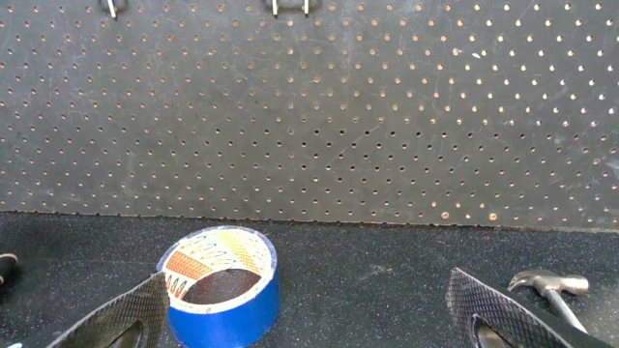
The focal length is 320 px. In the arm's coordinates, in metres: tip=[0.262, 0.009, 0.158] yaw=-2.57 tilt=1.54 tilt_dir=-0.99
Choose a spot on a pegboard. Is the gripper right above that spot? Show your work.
Pegboard: at (309, 126)
Going straight down, the gripper lands: below the picture
Offset right in the picture ≈ -0.004 m
Offset up in the picture ≈ 0.229 m
Picture right, in the arm's axes = (cos(yaw), sin(yaw)) = (cos(-2.57), sin(-2.57)) = (-0.841, -0.541)
Picture up, in the arm's axes = (-sin(yaw), cos(yaw)) = (0.541, -0.841)
Move = offset right × picture right + offset up × picture up = -0.004 × (-0.841, -0.541) + 0.229 × (0.541, -0.841) = (0.127, -0.190) m
Goal = tip + move = (0.262, 0.009) + (0.127, -0.190) = (0.389, -0.181) m
Distance to move = √(0.127² + (-0.190)²) = 0.229 m
Lined up (within 0.02 m)? 0.229 ≥ 0.02, so no
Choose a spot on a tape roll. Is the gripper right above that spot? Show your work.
Tape roll: at (221, 292)
Going straight down, the gripper lands: below the picture
Offset right in the picture ≈ -0.079 m
Offset up in the picture ≈ 0.116 m
Picture right, in the arm's axes = (cos(yaw), sin(yaw)) = (cos(-2.57), sin(-2.57)) = (-0.841, -0.541)
Picture up, in the arm's axes = (-sin(yaw), cos(yaw)) = (0.541, -0.841)
Move = offset right × picture right + offset up × picture up = -0.079 × (-0.841, -0.541) + 0.116 × (0.541, -0.841) = (0.129, -0.055) m
Goal = tip + move = (0.262, 0.009) + (0.129, -0.055) = (0.391, -0.046) m
Distance to move = √(0.129² + (-0.055)²) = 0.140 m
Lined up (within 0.02 m)? 0.140 ≥ 0.02, so no
